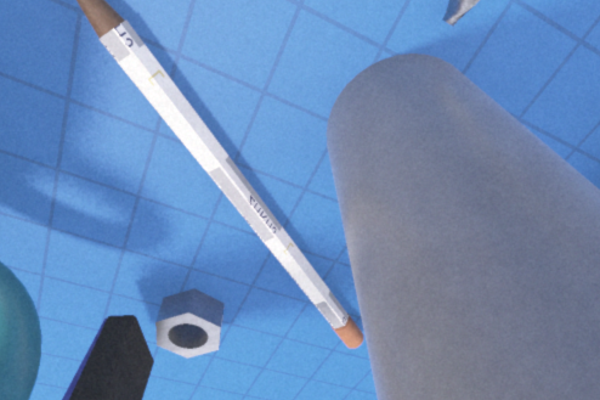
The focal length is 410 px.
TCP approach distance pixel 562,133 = 0.7 inches.
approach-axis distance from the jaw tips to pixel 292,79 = 0.6 inches.
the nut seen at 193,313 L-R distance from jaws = Left by 0.9 inches.
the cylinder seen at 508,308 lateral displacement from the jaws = Right by 1.0 inches.
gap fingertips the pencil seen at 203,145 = 2.4 inches.
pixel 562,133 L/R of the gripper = Right.
